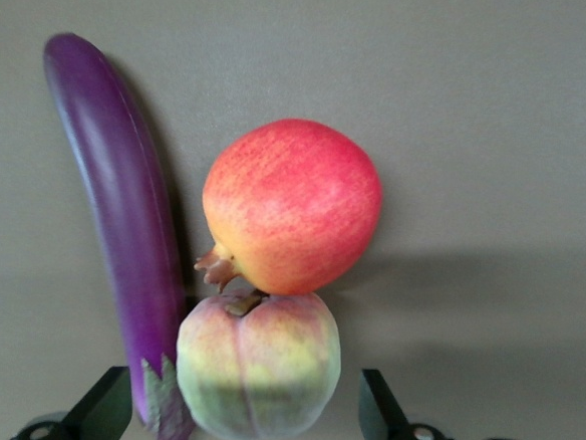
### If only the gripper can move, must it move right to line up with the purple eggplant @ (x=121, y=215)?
Nope

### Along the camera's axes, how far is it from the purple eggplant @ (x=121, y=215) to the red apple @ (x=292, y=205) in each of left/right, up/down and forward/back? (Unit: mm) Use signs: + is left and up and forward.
[-80, 1, -50]

